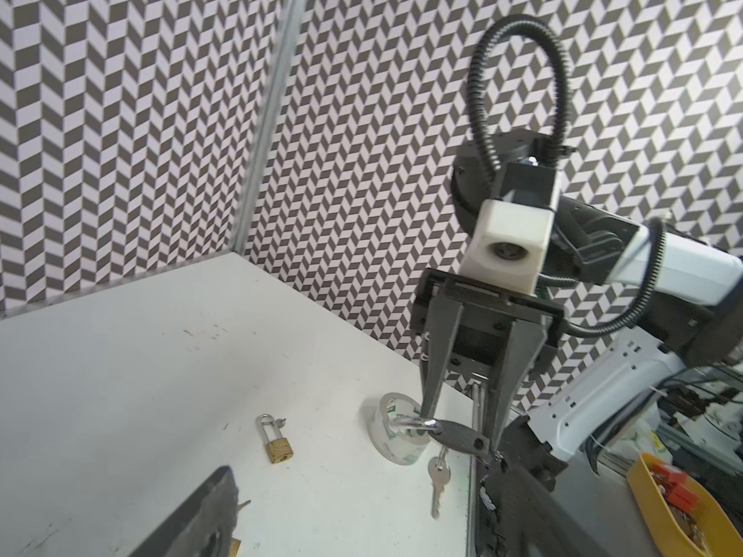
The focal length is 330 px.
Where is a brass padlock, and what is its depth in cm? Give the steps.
Pixel: (280, 453)
Edge pixels: (269, 414), (282, 461)
Span in pixels = √((282 − 269)² + (461 − 414)²) = 49 px
Real span ≈ 6.9 cm
Depth = focal length × real span ÷ span in pixels = 330 × 6.9 ÷ 49 = 46.5 cm
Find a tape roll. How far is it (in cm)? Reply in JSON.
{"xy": [401, 445], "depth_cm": 51.9}
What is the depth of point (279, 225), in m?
0.880
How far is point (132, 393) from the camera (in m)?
0.441
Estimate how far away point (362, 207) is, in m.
0.800
